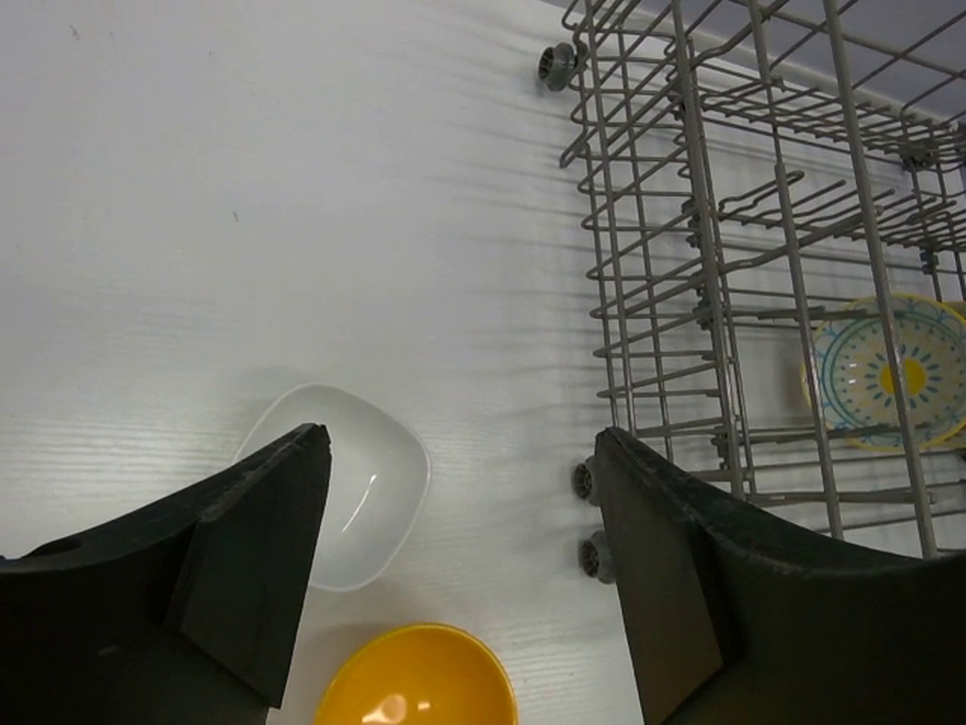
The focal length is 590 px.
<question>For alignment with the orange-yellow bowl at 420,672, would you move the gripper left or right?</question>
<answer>left</answer>
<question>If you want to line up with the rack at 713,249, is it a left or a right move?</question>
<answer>right</answer>
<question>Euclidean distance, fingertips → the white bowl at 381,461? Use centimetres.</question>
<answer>22.8</answer>
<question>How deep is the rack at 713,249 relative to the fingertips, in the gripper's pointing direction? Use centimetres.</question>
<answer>16.3</answer>
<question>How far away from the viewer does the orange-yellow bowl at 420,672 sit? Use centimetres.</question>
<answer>33.6</answer>
